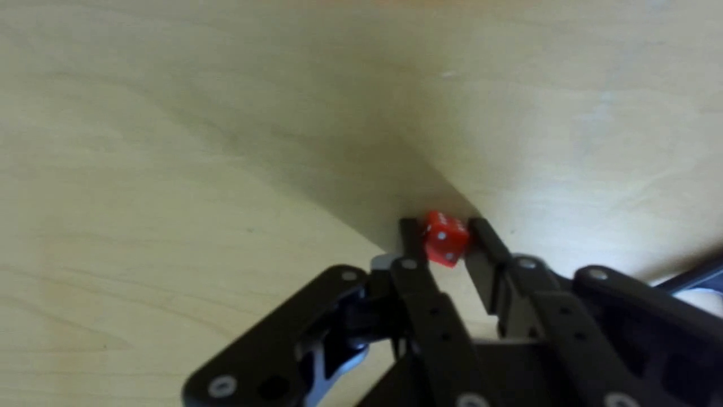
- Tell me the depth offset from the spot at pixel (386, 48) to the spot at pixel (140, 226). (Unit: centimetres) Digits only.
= 2.8
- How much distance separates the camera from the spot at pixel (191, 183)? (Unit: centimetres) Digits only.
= 16.8
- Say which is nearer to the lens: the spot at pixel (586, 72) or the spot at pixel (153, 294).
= spot at pixel (586, 72)
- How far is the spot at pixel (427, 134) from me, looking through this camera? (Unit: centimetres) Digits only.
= 15.9
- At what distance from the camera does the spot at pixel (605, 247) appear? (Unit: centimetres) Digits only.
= 17.6
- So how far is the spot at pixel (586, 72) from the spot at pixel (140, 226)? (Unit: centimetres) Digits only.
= 18.6
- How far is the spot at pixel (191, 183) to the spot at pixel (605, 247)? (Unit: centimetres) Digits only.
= 17.5
